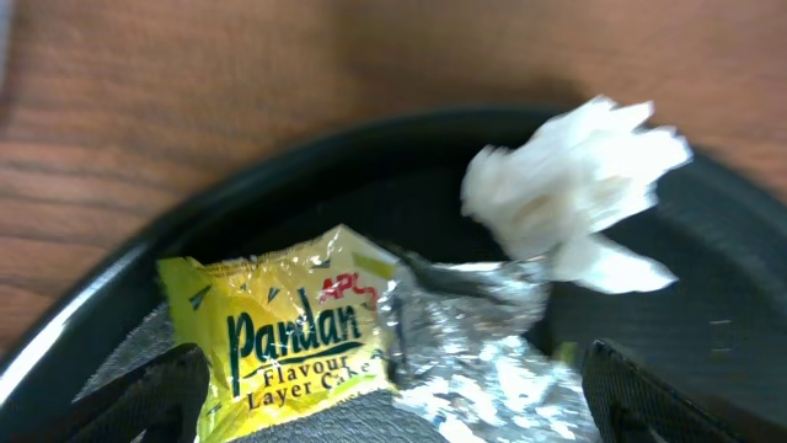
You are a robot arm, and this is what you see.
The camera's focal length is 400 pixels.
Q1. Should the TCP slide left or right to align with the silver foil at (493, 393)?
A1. right

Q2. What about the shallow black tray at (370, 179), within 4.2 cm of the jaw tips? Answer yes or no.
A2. no

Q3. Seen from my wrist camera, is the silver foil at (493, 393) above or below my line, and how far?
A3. 3.0 cm down

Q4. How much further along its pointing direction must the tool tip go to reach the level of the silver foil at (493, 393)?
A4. 1.8 cm

